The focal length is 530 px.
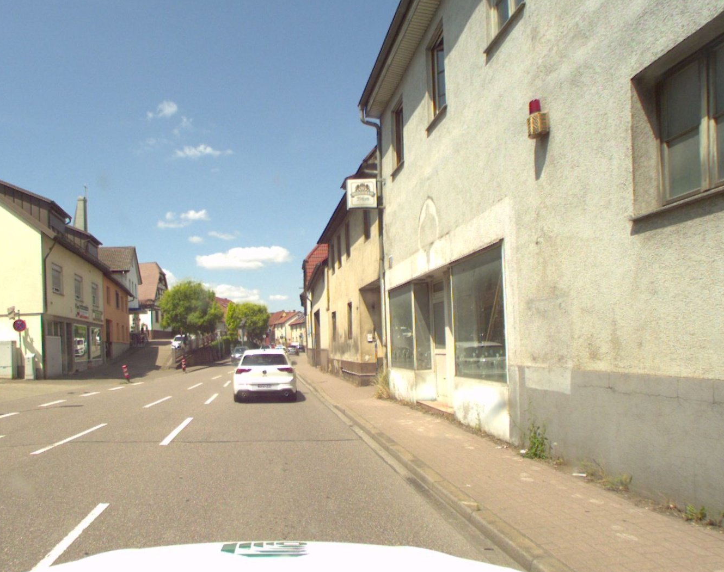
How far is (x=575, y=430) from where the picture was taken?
18.6 feet

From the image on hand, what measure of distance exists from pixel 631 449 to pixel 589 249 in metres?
1.86

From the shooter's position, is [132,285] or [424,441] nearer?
[424,441]

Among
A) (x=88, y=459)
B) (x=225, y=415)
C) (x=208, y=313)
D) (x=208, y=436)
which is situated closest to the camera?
(x=88, y=459)

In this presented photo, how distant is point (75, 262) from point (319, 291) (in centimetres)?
1441

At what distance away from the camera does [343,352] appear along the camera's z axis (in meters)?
20.0

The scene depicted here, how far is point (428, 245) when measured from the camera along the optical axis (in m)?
10.2

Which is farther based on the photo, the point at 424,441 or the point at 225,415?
the point at 225,415

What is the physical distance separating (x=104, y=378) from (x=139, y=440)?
2050 cm

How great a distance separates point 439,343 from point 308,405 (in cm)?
398

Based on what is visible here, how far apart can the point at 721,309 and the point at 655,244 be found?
801 mm

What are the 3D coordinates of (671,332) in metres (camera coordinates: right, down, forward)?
(2.31, 0.39, 4.63)

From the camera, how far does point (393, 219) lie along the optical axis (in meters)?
12.8

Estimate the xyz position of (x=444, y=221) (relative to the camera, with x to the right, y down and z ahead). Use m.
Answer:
(1.26, -1.03, 9.42)

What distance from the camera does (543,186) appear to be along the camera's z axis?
6.49 metres

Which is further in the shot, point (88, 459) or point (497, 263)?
point (497, 263)

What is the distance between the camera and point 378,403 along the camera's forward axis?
12.0 m

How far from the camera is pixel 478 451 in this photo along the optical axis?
6.63 m

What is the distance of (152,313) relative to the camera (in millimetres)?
64682

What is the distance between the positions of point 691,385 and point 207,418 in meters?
8.52

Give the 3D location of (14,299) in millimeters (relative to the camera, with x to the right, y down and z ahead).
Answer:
(-16384, 476, 22344)

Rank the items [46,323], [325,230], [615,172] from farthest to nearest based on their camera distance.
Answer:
[46,323], [325,230], [615,172]

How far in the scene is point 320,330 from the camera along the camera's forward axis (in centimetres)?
2867
